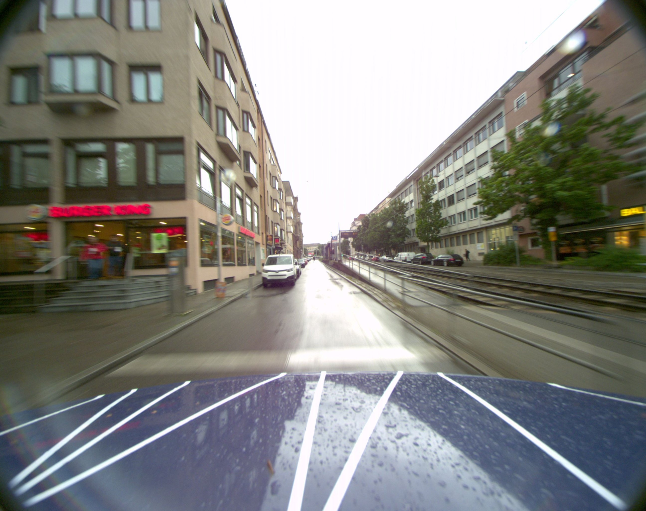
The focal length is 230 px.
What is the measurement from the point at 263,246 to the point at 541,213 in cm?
2354

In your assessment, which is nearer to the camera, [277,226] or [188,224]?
[188,224]

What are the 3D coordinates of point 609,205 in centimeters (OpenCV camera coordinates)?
(2038, -375, 1621)

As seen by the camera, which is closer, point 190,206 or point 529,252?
point 190,206

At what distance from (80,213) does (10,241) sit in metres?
5.12

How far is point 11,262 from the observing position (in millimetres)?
10833

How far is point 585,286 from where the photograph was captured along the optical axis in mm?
9356

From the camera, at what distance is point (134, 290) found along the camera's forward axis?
8019mm

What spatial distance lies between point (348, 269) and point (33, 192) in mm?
16453

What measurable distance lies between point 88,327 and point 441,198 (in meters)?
41.9

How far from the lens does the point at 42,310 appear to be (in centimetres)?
686

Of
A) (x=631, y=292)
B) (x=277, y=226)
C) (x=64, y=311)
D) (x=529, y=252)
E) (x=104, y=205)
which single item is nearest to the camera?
(x=64, y=311)

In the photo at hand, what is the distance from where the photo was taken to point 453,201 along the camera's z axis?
34.6m

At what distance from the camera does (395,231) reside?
46.5 m

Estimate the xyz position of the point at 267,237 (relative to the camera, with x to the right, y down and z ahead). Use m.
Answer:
(-6.17, -2.29, 24.84)

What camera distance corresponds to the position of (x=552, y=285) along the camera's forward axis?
10362 mm

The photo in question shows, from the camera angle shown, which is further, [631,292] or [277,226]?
[277,226]

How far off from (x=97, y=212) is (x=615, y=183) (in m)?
30.7

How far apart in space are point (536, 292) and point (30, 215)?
21278 mm

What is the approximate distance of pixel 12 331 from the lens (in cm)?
549

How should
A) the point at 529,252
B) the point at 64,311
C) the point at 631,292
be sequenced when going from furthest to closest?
the point at 529,252, the point at 631,292, the point at 64,311

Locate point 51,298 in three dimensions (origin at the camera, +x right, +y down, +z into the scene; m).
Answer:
(-8.85, 1.32, 7.37)

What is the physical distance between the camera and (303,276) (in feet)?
62.5
